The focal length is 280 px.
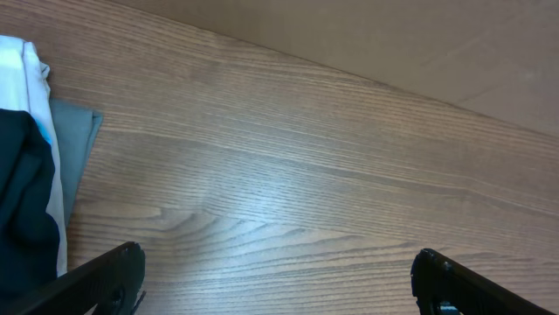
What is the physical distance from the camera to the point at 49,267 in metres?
0.230

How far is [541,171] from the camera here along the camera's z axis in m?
0.569

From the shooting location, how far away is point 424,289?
0.288ft

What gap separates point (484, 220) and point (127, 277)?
0.581 m

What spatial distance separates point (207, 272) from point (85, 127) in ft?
0.706

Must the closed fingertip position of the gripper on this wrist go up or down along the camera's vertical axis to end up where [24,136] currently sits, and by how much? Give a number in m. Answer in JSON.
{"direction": "up", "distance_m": 0.050}

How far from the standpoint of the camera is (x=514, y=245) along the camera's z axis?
0.506m

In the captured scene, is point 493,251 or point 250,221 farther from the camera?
point 493,251

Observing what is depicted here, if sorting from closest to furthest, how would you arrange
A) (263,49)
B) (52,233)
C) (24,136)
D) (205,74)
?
(24,136) → (52,233) → (205,74) → (263,49)

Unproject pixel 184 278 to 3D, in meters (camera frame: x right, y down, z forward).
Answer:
(-0.113, 0.142, 0.333)

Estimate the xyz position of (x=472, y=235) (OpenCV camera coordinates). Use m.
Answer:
(0.329, 0.132, 0.481)

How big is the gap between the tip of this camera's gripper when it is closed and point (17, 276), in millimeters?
238

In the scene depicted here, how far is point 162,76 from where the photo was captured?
1.221 feet

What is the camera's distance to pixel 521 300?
0.061 metres

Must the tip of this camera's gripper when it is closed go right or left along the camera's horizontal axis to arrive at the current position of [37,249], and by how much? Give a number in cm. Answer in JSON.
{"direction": "left", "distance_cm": 19.5}

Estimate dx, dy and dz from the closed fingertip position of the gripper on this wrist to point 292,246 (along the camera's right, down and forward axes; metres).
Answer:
(0.016, 0.084, 0.286)

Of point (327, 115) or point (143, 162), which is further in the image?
point (327, 115)

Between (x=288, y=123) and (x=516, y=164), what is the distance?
475mm

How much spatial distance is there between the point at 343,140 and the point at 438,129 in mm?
198

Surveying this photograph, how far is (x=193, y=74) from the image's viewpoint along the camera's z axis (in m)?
0.385

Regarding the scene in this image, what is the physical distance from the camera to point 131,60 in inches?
14.32

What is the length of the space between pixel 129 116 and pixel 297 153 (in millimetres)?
224

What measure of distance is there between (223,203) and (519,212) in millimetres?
549

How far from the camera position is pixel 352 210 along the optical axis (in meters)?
0.419

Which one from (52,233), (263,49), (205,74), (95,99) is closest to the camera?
(52,233)

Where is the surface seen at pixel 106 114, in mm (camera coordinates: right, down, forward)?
(-212, -54, 342)

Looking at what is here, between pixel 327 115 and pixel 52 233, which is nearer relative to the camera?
pixel 52 233
